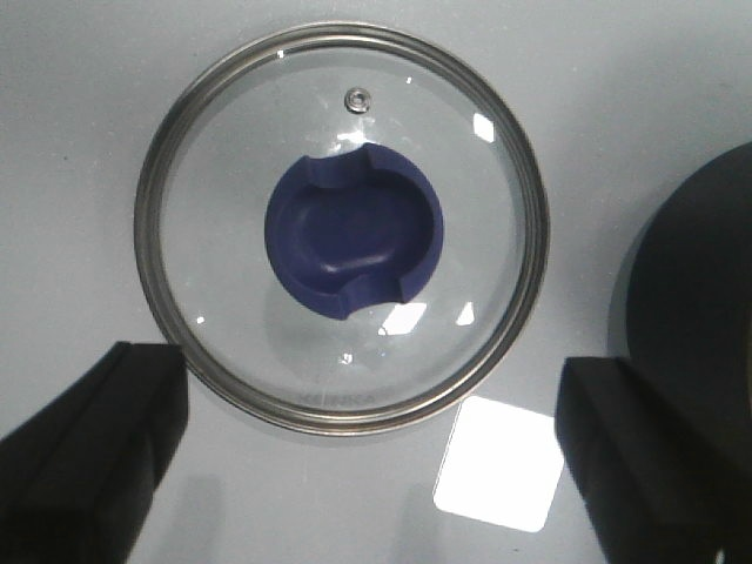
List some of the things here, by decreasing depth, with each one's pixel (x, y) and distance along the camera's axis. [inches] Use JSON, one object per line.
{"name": "black pot", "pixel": [689, 321], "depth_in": 8.4}
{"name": "glass pot lid", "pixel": [342, 228], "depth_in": 8.2}

